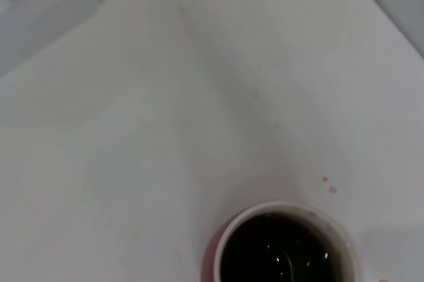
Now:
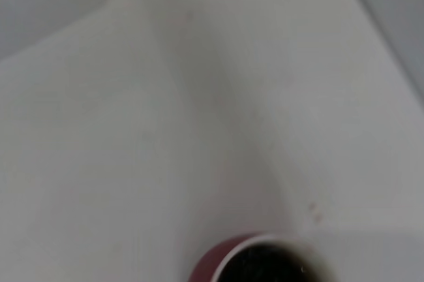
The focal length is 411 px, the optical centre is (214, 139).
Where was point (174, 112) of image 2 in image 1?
[174, 104]
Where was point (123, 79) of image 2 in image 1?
[123, 77]
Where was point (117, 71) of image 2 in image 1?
[116, 71]
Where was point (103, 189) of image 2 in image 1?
[110, 184]
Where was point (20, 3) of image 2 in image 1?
[21, 17]
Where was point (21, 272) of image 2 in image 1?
[37, 269]
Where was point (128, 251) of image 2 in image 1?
[138, 242]
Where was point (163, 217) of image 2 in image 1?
[171, 206]
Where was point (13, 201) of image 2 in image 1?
[26, 202]
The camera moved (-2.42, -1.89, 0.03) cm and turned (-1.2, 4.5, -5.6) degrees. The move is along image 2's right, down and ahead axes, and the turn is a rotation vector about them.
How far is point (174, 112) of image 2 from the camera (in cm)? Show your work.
In image 1: (174, 104)
Lens distortion: small
Without the rotation = (174, 104) rotated by (1.2, -4.5, 5.6) degrees = (145, 90)
Parallax in x = 145 - 174 = -29 px
Pixels from centre = 145 - 214 = -69 px
Depth = (focal length * move right - pixels from centre * move ahead) / parallax = (411 * (-2.42) - (-69) * 0.03) / (-29) = (-994.62 - (-2.07)) / (-29) = -992.55 / (-29) = 34.2 cm
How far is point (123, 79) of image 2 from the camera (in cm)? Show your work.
In image 1: (123, 77)
Lens distortion: small
Without the rotation = (123, 77) rotated by (1.2, -4.5, 5.6) degrees = (95, 56)
Parallax in x = 95 - 123 = -28 px
Pixels from centre = 95 - 214 = -119 px
Depth = (focal length * move right - pixels from centre * move ahead) / parallax = (411 * (-2.42) - (-119) * 0.03) / (-28) = (-994.62 - (-3.57)) / (-28) = -991.05 / (-28) = 35.4 cm
